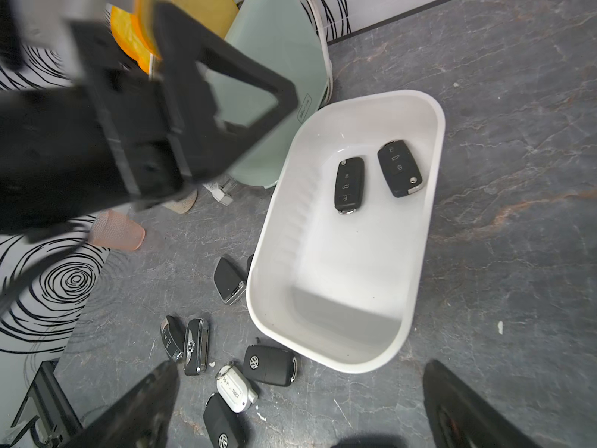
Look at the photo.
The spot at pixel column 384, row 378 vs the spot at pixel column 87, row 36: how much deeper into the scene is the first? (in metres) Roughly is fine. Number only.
0.13
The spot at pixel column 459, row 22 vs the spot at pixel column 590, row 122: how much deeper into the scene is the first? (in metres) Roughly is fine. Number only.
0.11
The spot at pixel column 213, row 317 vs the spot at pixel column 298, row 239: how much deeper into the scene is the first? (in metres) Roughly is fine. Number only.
0.06
